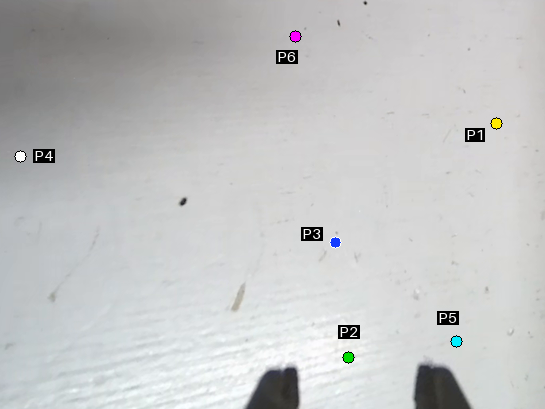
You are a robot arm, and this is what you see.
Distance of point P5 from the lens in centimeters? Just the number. 22.0
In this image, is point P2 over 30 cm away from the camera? Nope
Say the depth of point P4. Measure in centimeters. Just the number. 14.9
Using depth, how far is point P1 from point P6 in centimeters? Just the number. 9.4
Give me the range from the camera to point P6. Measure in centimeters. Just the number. 16.6
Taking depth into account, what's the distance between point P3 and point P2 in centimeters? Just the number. 4.0
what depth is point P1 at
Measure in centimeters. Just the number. 20.4
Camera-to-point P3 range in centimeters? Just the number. 18.8
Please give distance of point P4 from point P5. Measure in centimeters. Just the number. 16.8
